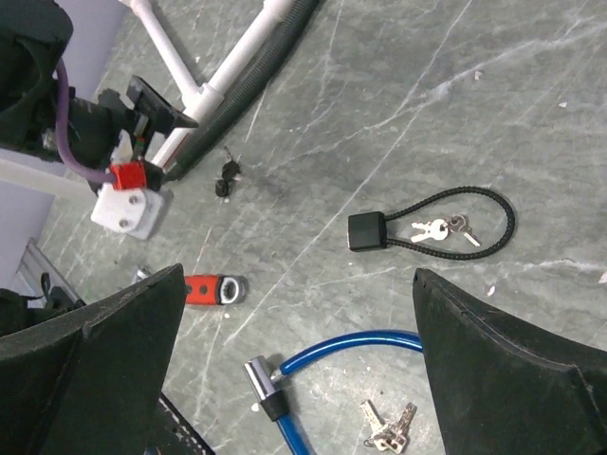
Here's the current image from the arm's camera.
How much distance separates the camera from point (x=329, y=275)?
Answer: 41 centimeters
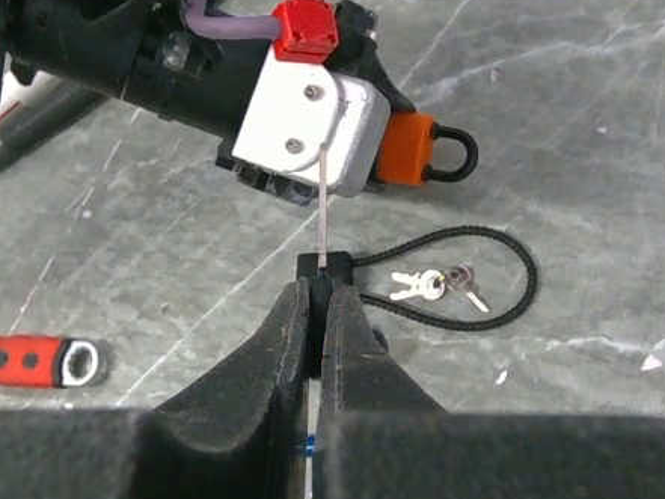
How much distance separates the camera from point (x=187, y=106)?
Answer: 30 centimeters
